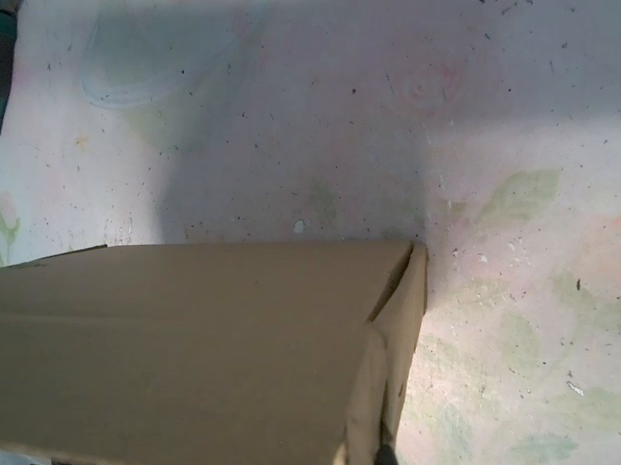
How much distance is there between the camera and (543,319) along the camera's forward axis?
19.7 cm

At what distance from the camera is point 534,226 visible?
0.198 m

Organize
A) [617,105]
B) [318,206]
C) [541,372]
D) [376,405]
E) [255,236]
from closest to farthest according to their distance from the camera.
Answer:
1. [376,405]
2. [617,105]
3. [541,372]
4. [318,206]
5. [255,236]

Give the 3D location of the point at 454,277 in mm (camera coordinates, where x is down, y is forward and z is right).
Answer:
(30, 227, 103)

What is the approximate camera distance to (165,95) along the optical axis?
0.361 m

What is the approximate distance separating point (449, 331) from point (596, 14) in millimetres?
199

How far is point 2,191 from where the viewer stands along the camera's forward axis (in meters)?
0.537

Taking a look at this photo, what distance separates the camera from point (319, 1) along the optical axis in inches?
10.62

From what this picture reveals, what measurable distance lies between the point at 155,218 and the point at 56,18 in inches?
8.83

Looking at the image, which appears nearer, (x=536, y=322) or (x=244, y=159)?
(x=536, y=322)

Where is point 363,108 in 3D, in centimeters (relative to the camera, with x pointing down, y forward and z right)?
(-8.3, 25.6, 4.1)

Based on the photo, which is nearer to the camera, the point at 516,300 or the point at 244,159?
the point at 516,300

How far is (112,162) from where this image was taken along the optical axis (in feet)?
1.353

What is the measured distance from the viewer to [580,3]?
18.2cm

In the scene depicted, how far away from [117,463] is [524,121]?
0.240 meters

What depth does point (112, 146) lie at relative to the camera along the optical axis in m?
0.408

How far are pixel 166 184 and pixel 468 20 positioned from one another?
297 mm

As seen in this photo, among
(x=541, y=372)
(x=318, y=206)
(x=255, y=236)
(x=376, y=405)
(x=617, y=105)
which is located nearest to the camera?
(x=376, y=405)

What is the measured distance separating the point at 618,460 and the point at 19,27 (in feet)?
2.248

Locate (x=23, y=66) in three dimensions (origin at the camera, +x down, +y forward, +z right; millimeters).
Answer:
(-173, 475, -317)

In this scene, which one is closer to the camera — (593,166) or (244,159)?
(593,166)

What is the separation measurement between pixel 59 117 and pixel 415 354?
1.499 ft

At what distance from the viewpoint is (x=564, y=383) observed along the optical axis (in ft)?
0.629
